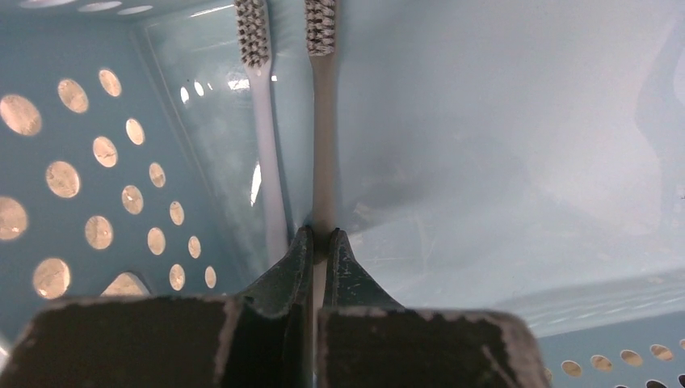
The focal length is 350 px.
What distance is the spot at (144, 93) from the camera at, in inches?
The depth is 4.4 inches.
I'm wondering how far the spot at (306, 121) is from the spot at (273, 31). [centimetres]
Around 3.1 centimetres.
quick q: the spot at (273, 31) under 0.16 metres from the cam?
Yes
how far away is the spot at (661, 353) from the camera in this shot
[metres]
It's roughly 0.171 metres from the lens.
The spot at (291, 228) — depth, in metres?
Estimated at 0.146 metres.
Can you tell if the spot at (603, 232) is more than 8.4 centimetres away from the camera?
Yes
